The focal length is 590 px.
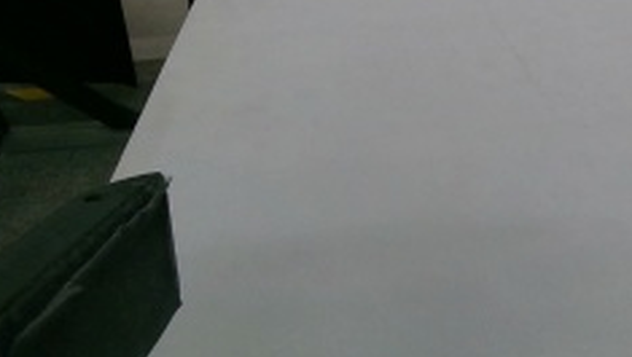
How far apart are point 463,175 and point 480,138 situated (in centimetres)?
2.1

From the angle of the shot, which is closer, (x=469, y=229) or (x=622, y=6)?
(x=469, y=229)

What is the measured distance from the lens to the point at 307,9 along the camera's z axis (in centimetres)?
27.8

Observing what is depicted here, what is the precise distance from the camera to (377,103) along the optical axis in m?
0.22

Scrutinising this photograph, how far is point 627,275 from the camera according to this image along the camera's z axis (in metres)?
0.15

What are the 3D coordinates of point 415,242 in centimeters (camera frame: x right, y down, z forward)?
(2.9, 1.9, 16.9)

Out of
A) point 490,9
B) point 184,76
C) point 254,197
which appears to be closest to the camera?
point 254,197

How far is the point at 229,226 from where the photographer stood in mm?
181

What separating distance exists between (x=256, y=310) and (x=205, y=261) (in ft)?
0.08

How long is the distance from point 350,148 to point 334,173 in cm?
1.3

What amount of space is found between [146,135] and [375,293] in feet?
0.35

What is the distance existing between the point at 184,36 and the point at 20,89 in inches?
41.24

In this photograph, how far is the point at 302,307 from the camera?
15.7 cm

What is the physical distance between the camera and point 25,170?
42.54 inches

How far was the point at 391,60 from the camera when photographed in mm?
241

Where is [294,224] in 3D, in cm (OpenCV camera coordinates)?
(-0.6, 1.4, 17.9)

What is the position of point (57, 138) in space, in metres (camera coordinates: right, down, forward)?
(-0.462, -0.075, 1.132)

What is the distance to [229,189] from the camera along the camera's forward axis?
0.19 metres

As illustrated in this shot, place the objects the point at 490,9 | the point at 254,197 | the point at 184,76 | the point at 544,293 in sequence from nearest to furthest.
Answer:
the point at 544,293 → the point at 254,197 → the point at 184,76 → the point at 490,9

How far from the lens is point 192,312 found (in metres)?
0.16

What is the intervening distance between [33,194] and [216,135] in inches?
36.47

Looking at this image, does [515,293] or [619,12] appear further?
[619,12]

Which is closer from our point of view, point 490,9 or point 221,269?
point 221,269
